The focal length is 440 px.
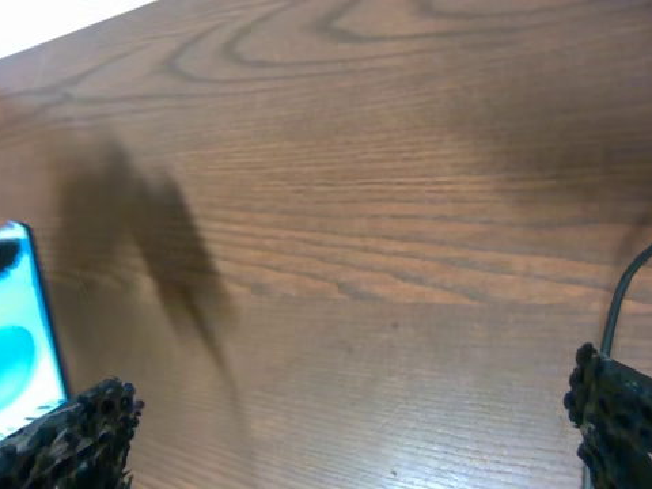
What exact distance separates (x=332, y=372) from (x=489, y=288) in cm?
12.6

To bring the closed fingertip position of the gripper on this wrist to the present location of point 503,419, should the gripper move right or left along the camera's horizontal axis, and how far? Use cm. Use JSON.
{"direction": "right", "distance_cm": 10.6}

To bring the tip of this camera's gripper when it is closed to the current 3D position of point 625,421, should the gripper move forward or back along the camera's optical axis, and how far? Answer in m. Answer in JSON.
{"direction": "back", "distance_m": 0.020}

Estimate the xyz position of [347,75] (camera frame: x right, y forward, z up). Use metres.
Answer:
(0.018, 0.375, 0.145)

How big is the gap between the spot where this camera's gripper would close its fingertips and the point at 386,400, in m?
0.219

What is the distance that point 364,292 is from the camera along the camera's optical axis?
323 mm

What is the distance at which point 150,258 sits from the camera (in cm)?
43.4

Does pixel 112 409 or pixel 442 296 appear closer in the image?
pixel 112 409

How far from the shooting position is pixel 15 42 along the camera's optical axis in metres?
0.648

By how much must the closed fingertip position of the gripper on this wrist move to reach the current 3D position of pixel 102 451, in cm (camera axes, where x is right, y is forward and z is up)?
(-4.5, -1.0, -0.5)

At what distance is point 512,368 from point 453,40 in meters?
0.245

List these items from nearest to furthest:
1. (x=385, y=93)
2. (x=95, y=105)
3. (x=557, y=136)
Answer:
(x=557, y=136) → (x=385, y=93) → (x=95, y=105)

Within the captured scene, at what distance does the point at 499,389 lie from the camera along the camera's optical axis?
26.8 cm

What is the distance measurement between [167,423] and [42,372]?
13.7 centimetres

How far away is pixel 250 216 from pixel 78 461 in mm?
317

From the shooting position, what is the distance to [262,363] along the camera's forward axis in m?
0.349

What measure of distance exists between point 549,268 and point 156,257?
0.343 metres

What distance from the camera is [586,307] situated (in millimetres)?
257

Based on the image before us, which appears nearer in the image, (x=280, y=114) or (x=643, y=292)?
(x=643, y=292)

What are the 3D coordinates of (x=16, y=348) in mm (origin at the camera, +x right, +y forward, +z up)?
(-194, 278, -65)

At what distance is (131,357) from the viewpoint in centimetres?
41.6

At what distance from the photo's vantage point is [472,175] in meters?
0.306

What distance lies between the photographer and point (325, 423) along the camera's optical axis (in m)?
0.314

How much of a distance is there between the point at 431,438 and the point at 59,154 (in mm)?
538

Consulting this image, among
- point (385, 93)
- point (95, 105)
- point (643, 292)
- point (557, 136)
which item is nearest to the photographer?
point (643, 292)

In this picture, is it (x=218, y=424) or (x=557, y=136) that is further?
(x=218, y=424)

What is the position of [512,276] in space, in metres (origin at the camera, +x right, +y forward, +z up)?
(0.119, 0.279, -0.020)
